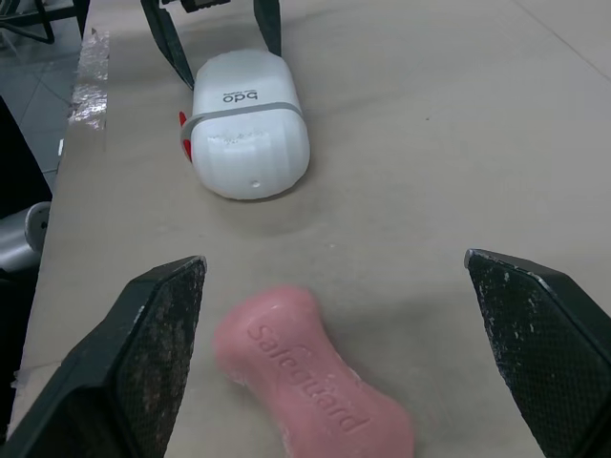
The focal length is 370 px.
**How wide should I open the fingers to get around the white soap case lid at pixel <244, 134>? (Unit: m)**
about 0.070 m

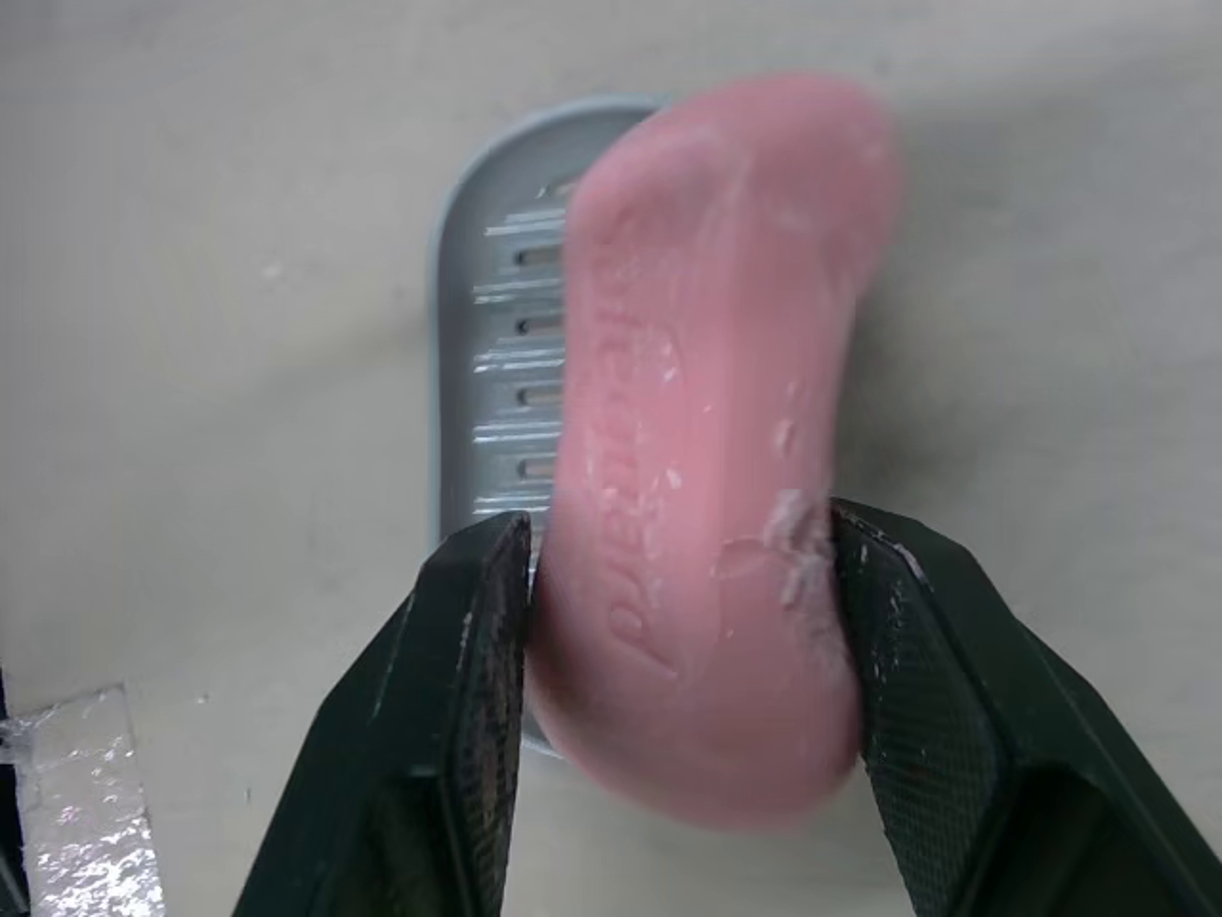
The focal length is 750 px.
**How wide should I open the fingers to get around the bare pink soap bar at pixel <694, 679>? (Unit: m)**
about 0.032 m

